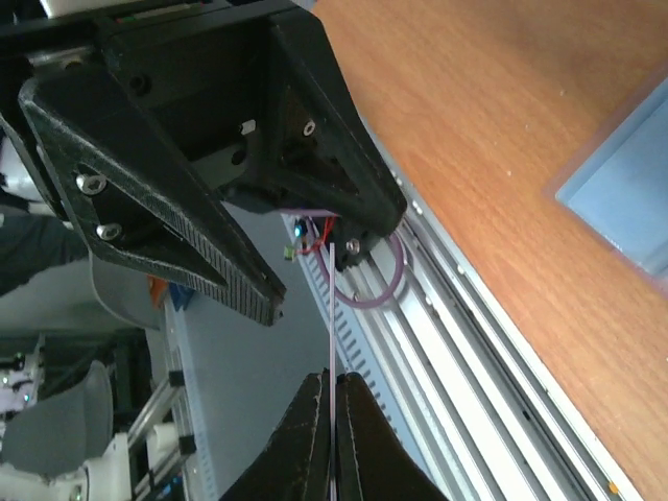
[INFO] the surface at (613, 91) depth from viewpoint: 250mm
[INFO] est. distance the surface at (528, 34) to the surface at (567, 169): 109mm
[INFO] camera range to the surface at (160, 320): 861mm
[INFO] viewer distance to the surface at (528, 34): 297mm
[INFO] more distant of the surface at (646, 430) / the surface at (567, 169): The surface at (567, 169)
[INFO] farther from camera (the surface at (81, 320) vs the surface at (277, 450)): The surface at (81, 320)
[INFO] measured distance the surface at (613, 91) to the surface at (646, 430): 198mm
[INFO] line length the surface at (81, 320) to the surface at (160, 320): 2876mm
